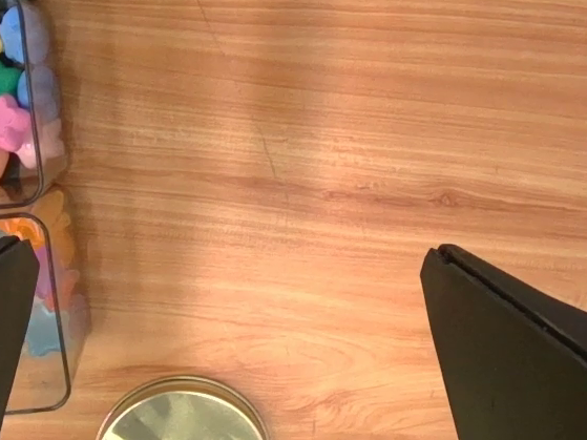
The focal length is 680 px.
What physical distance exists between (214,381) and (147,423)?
0.037 m

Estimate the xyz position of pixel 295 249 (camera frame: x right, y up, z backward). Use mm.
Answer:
(0, -13, -321)

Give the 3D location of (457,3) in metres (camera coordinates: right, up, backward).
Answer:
(0.073, 0.098, -0.307)

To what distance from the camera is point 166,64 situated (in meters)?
0.293

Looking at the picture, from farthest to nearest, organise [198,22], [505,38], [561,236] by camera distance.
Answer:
1. [561,236]
2. [505,38]
3. [198,22]

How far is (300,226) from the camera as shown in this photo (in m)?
0.319

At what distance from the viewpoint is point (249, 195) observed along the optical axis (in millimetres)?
312

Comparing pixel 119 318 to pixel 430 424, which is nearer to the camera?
pixel 119 318

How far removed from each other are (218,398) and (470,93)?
0.183 metres

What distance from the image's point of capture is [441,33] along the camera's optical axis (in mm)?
309

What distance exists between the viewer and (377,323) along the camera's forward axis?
13.19 inches

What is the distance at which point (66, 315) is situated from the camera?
282mm

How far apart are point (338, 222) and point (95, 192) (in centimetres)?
11.3

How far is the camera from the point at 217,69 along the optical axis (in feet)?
0.975

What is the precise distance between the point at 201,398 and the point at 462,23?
0.209 meters

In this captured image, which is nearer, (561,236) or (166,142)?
(166,142)

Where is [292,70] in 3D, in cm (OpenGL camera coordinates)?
(-0.1, 6.7, -30.2)

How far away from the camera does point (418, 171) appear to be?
1.055ft

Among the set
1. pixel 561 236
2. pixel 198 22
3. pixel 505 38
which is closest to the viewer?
pixel 198 22

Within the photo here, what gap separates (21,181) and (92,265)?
2.04 inches

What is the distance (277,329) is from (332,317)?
27mm

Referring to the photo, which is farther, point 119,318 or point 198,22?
point 119,318

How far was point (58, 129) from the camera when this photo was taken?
0.938 ft
